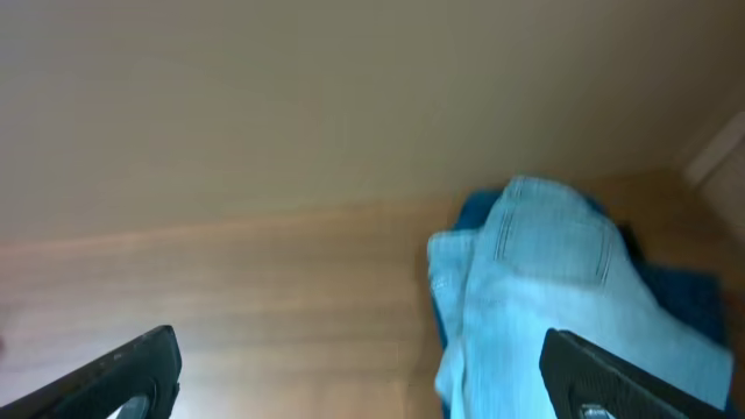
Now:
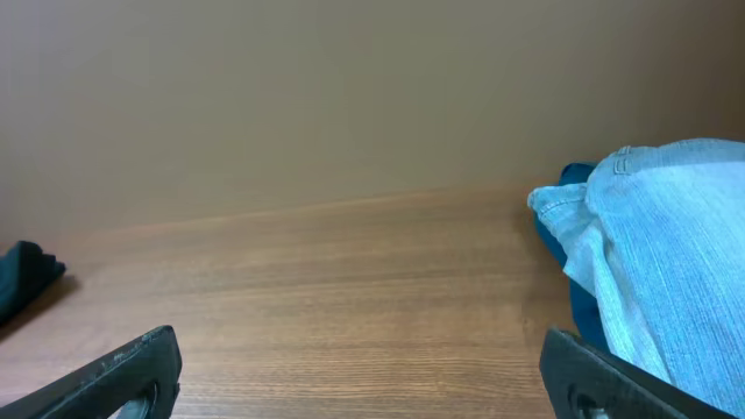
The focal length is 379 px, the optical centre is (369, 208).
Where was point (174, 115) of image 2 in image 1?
[46, 151]
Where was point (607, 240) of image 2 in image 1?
[466, 368]
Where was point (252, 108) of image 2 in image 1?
[141, 145]
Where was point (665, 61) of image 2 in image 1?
[564, 112]
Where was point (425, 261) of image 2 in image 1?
[335, 319]
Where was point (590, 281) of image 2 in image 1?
[450, 403]
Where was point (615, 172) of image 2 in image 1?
[494, 258]
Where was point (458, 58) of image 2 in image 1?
[366, 105]
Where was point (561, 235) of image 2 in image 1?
[445, 317]
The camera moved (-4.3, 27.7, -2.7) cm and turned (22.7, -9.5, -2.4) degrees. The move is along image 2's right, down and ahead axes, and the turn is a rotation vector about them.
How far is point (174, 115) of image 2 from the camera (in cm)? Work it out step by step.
In image 1: (46, 151)
Lens distortion: small
Without the rotation = (46, 151) rotated by (-22.7, 9.5, 2.4) degrees = (138, 291)
Disparity in y = 291 - 115 = 176 px
Pixels from centre = 291 - 208 = 83 px
Depth = (focal length * move down - pixels from centre * move ahead) / disparity = (379 * 27.7 - 83 * (-2.7)) / 176 = (10498.3 - (-224.1)) / 176 = 10722.4 / 176 = 60.9 cm
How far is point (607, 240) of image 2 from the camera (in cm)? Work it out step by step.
In image 1: (466, 368)
Lens distortion: small
Without the rotation = (466, 368) rotated by (-22.7, 9.5, 2.4) degrees = (570, 626)
Disparity in y = 626 - 240 = 386 px
Pixels from centre = 626 - 208 = 418 px
Depth = (focal length * move down - pixels from centre * move ahead) / disparity = (379 * 27.7 - 418 * (-2.7)) / 386 = (10498.3 - (-1128.6)) / 386 = 11626.9 / 386 = 30.1 cm
